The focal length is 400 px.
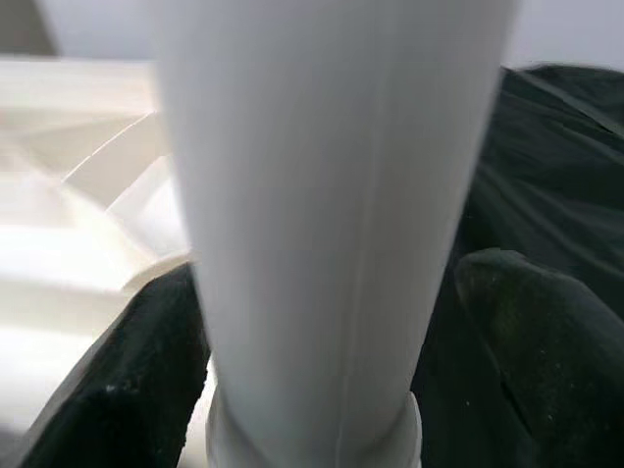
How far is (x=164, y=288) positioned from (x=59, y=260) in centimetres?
19.6

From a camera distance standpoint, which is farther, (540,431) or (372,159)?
(540,431)

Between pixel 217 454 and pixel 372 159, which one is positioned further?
pixel 217 454

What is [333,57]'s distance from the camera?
34 mm

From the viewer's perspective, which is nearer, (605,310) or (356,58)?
(356,58)

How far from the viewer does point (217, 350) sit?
0.205 ft

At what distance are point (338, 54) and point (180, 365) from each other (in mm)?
54

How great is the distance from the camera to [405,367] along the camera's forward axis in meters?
0.06

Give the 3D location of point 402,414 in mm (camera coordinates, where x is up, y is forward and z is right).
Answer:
(-31, 68, 16)

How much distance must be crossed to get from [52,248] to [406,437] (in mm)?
240

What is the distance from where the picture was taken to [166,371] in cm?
6.3

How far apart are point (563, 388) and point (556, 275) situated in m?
0.02

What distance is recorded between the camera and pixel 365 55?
0.117ft

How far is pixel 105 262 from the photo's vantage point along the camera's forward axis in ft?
0.76

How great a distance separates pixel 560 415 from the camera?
0.06 metres

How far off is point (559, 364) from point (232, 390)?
0.05m

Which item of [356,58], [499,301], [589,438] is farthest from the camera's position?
[499,301]

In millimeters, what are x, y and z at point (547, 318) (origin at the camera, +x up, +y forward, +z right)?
(-15, 69, 41)

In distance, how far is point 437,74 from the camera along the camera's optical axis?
2.12 inches

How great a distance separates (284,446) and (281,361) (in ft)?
0.07

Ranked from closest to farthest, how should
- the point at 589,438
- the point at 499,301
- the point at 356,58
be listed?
the point at 356,58
the point at 589,438
the point at 499,301

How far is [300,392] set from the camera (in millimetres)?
56

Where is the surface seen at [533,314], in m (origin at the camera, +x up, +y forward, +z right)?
(-0.015, 0.072, 0.040)
